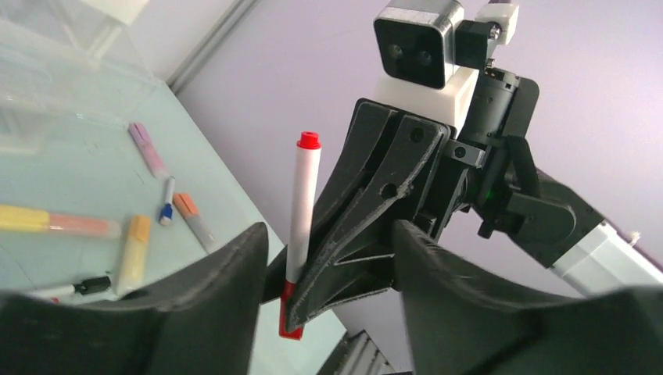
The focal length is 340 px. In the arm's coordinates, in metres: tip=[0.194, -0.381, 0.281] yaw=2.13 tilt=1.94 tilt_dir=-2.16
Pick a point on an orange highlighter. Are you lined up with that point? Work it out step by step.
Orange highlighter: at (183, 201)
Where the gripper would land, going straight down: (300, 253)
Error right in the picture: about -0.071 m
Error up in the picture: about 0.350 m
Picture right, in the arm's axes = (cos(yaw), sin(yaw)) = (cos(2.13), sin(2.13)) = (-0.531, 0.848)
Picture up, in the arm's axes = (-sin(yaw), cos(yaw)) = (-0.848, -0.531)
Move = error right * picture right + error up * picture up = -0.071 * (-0.531, 0.848) + 0.350 * (-0.848, -0.531) = (-0.259, -0.246) m
Goal = tip + move = (0.194, -0.381) + (-0.259, -0.246) = (-0.065, -0.627) m
Distance to move = sqrt((-0.259)^2 + (-0.246)^2) = 0.357 m
Lined up (within 0.02 m)? 0.357 >= 0.02, so no
